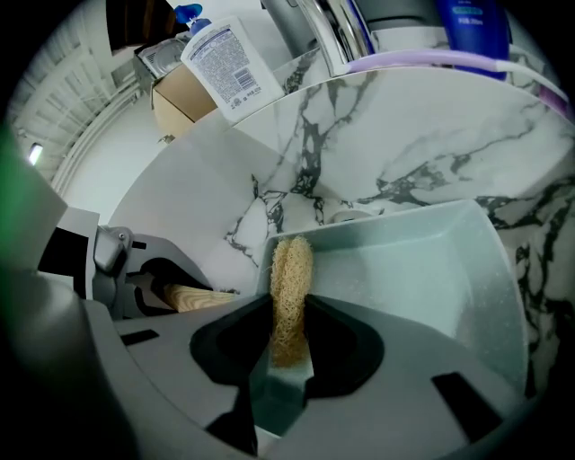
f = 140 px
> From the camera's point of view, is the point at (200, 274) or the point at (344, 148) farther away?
the point at (200, 274)
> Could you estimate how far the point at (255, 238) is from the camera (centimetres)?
19.9 cm
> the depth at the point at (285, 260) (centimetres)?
11.0 cm
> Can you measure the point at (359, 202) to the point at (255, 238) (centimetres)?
15.1 cm
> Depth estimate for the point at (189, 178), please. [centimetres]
17.3 cm
